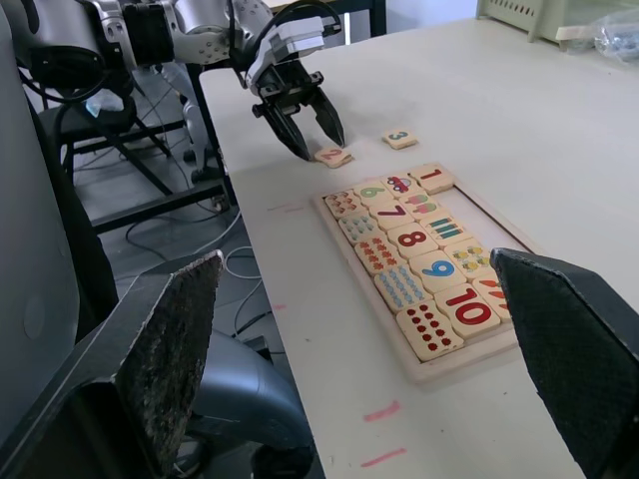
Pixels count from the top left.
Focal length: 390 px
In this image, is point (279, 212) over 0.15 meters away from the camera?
Yes
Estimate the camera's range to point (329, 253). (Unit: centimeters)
The depth is 30.5 centimeters.
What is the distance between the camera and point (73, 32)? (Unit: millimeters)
I'd estimate 349 millimeters.
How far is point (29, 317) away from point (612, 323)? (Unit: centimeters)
Close to 19.6 centimeters.
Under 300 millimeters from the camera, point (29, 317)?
Yes
